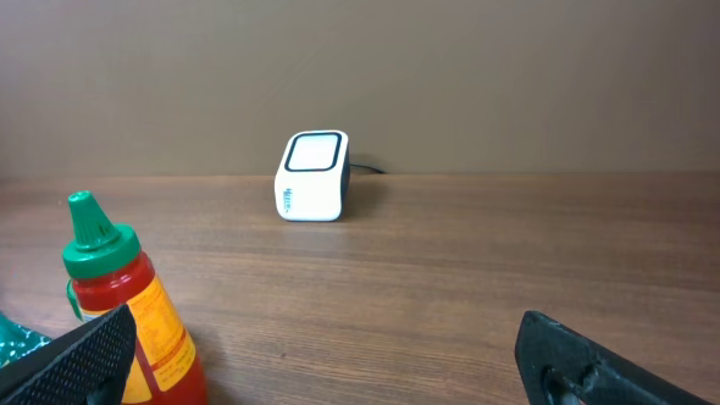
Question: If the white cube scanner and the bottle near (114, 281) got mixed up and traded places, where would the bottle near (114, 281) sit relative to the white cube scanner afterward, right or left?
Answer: Right

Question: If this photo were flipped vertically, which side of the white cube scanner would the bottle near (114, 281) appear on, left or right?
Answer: Left

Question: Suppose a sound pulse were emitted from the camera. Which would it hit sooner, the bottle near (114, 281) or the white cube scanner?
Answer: The bottle

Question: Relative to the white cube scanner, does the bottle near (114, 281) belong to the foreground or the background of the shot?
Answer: The foreground

